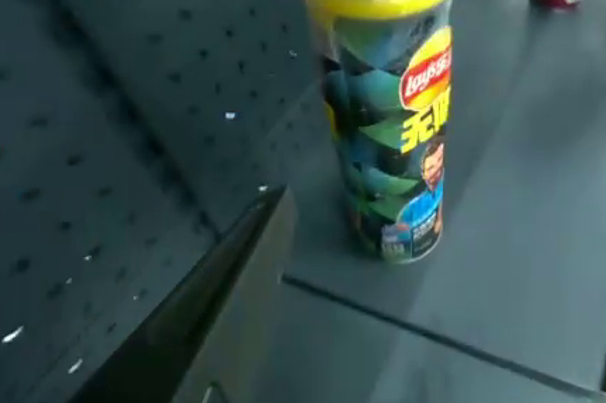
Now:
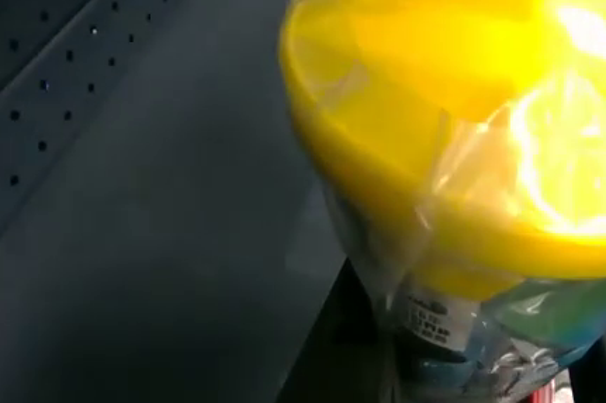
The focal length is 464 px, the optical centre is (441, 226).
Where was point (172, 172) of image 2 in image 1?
hidden
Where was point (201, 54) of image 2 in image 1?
hidden
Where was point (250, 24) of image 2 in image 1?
hidden
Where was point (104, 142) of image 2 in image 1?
hidden
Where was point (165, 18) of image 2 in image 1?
hidden
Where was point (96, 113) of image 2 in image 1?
hidden
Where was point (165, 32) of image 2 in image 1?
hidden
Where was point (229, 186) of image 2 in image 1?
hidden
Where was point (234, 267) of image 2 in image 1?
hidden
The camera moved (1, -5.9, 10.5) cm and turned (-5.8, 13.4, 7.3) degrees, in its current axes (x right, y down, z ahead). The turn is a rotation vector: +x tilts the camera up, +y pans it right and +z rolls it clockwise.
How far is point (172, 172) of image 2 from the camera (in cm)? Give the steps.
Match in image 1: hidden, so can't triangulate
Depth by eye: about 28.0 cm
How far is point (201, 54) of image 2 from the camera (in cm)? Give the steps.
Match in image 1: hidden, so can't triangulate
Depth by eye: about 33.7 cm
